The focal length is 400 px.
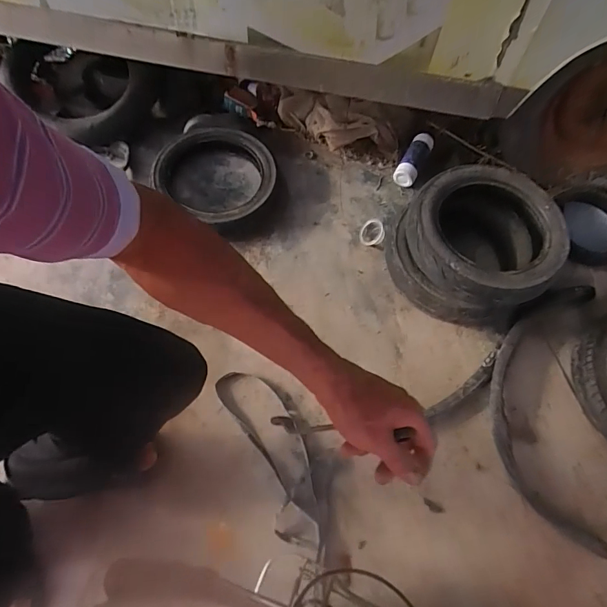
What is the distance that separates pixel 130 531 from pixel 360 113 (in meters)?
1.18

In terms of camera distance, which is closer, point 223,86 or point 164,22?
point 164,22

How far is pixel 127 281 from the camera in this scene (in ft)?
3.41

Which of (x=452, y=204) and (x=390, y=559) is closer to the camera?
(x=390, y=559)

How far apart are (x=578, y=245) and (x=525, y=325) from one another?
331 millimetres

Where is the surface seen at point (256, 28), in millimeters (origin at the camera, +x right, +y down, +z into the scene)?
(-106, -622, 914)

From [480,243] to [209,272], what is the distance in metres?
0.94

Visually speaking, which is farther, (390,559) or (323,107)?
(323,107)

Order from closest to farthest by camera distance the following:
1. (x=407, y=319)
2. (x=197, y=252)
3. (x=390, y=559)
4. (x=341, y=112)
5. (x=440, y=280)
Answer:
(x=197, y=252)
(x=390, y=559)
(x=440, y=280)
(x=407, y=319)
(x=341, y=112)

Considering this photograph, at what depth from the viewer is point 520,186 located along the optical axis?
3.241ft

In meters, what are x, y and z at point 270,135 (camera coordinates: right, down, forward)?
(-0.106, -0.535, 1.287)

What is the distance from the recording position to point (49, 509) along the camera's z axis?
30.34 inches

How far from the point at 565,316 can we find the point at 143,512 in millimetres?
1086

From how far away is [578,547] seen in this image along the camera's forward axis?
841 millimetres

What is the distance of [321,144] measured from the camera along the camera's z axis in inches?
49.99

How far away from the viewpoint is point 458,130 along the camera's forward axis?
1.27m

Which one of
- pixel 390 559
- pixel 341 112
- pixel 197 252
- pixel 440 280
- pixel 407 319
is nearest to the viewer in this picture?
pixel 197 252

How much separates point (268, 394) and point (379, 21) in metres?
0.83

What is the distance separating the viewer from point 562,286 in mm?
1081

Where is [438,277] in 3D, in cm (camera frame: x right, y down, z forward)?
(30.8, -6.0, 92.6)

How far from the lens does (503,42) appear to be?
0.84 m

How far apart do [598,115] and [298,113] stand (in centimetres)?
84.0

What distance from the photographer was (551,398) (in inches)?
37.00
